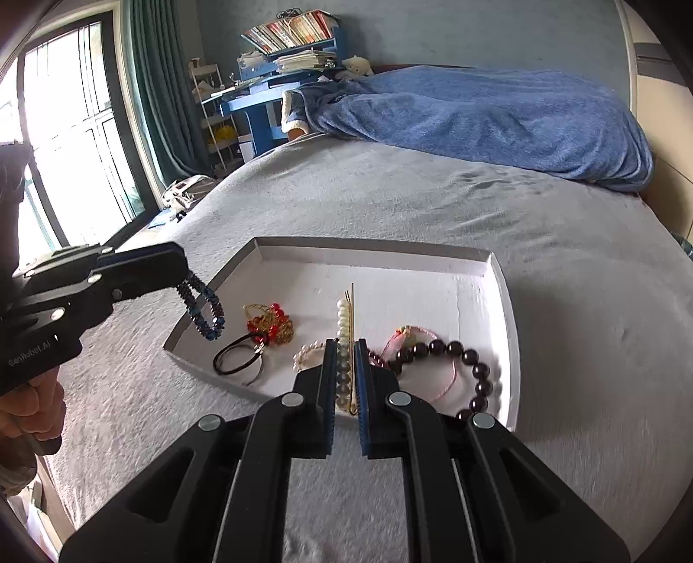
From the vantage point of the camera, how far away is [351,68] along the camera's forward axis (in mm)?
1184

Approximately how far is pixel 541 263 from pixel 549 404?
206 millimetres

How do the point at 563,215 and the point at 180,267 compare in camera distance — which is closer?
the point at 180,267

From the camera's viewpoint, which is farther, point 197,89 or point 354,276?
point 197,89

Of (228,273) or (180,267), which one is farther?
(228,273)

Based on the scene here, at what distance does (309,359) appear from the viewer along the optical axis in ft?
0.72

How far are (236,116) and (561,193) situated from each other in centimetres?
220.5

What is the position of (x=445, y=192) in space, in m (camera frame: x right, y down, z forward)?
(0.190, -0.170, 0.452)

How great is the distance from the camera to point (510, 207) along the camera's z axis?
1.315 feet

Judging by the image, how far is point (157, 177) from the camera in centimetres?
150.5

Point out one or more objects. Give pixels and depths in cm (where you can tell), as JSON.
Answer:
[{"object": "window", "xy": [65, 143]}, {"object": "small pearl bracelet", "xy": [307, 351]}, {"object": "dark blue bead bracelet", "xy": [204, 310]}, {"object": "blue blanket", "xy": [477, 117], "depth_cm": 63.6}, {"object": "shallow grey tray", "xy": [505, 295], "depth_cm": 20.5}, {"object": "pearl hair pin", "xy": [344, 321], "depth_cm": 13.1}]

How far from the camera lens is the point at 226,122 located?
1748mm

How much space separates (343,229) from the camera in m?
0.40

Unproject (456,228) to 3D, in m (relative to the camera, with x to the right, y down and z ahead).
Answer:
(0.168, -0.084, 0.367)

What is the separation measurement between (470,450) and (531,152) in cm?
86.3

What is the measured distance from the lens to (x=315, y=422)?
0.239 ft

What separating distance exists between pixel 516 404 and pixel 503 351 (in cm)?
5.8

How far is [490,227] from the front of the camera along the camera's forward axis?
358 mm
